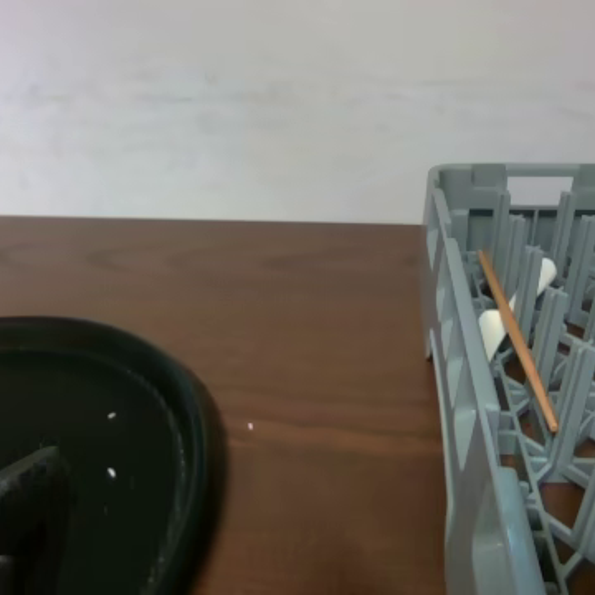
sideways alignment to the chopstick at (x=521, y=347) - Right 10.8 cm
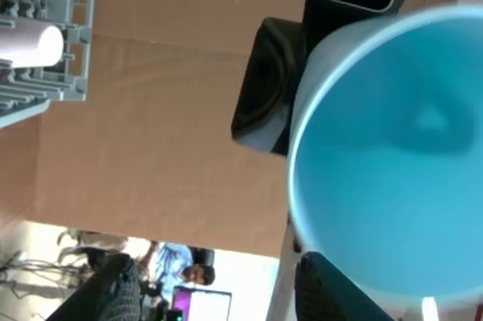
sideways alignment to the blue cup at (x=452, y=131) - Right 8.2 cm
